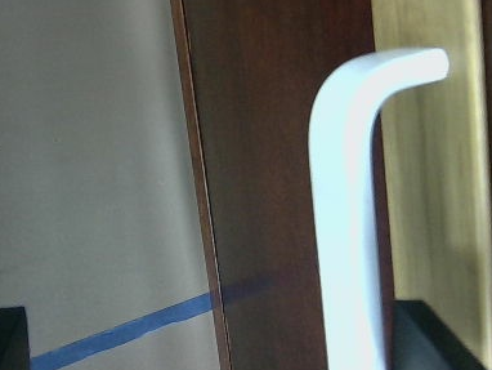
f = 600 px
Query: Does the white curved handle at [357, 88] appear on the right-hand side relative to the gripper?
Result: yes
